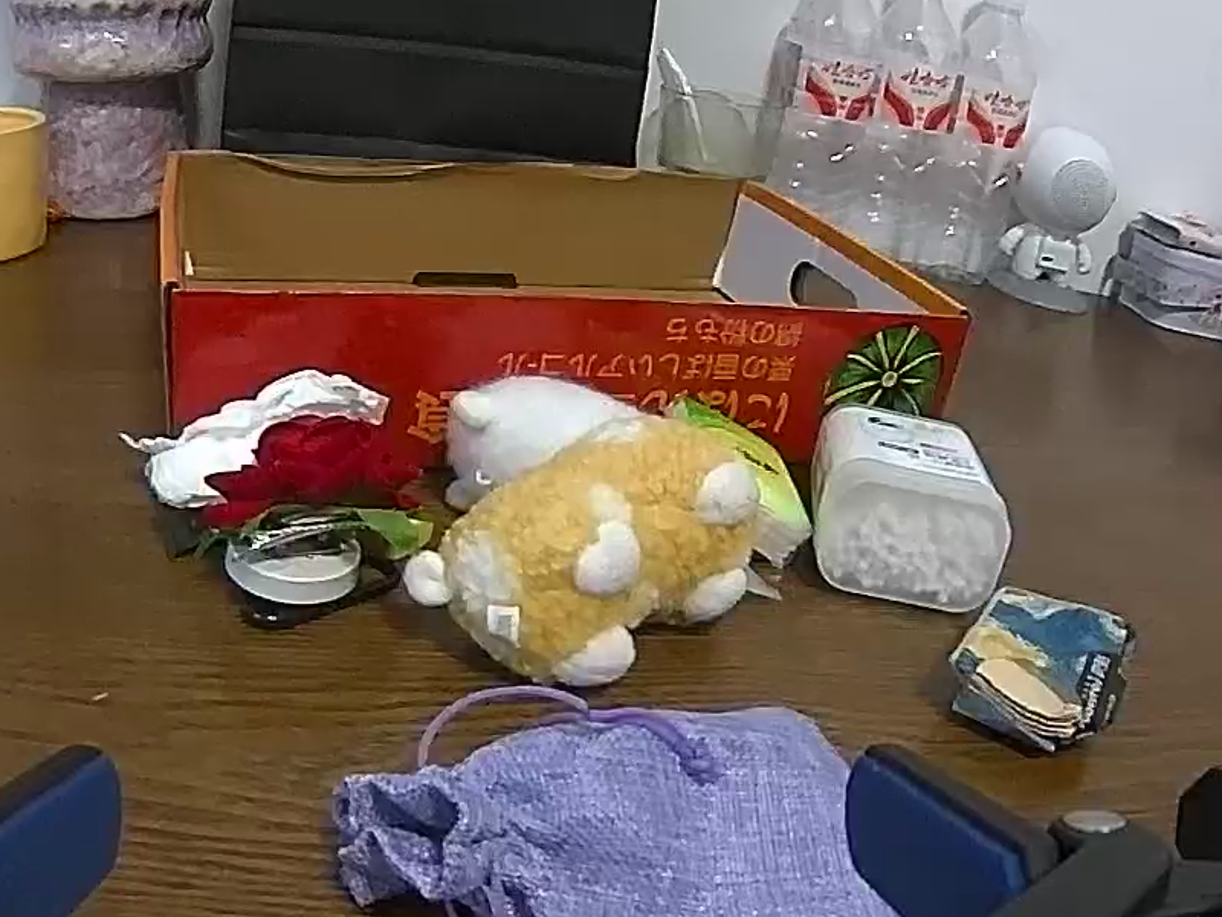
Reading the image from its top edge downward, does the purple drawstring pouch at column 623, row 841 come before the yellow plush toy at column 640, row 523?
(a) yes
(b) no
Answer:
b
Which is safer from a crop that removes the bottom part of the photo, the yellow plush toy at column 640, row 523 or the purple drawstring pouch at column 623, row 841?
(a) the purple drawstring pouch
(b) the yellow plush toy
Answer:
b
